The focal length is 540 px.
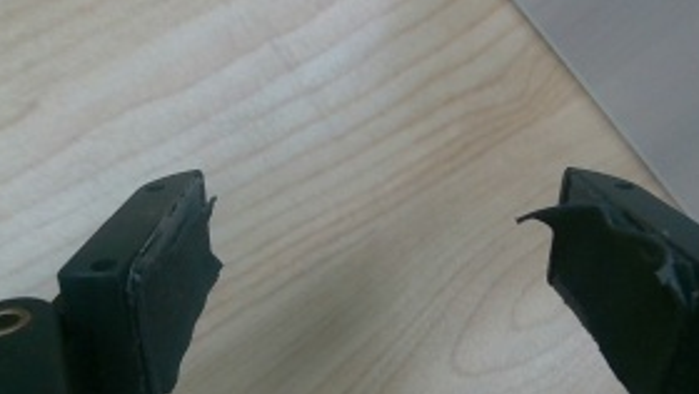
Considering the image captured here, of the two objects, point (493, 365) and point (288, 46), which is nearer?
point (493, 365)

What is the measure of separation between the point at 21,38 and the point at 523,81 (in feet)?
0.505

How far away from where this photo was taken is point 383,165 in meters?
0.161

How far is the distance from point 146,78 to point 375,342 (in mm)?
102

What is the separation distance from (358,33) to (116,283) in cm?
12.5

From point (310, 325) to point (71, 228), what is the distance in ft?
0.233

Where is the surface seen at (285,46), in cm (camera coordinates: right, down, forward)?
(-2.0, -4.7, 16.9)

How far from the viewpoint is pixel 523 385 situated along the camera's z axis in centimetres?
14.7

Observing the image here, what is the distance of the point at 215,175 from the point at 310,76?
0.042 metres

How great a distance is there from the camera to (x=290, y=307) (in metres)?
0.147

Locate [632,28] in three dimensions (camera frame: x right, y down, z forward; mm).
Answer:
(94, -56, 182)

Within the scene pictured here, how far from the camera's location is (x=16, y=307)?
0.071 m

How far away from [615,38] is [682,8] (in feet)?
0.098

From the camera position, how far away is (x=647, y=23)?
18.3 cm

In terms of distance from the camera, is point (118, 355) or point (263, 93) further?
point (263, 93)

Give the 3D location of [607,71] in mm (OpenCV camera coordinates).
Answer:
(83, -41, 176)

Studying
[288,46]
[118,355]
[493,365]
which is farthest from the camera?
[288,46]

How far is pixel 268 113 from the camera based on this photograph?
0.531 feet

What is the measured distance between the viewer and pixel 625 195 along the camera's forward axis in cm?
9.2

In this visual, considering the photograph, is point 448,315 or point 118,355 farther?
point 448,315

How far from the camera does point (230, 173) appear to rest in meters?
0.156

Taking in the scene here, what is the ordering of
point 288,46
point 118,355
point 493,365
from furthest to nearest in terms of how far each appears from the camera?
point 288,46 → point 493,365 → point 118,355

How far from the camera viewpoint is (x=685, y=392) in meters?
0.074
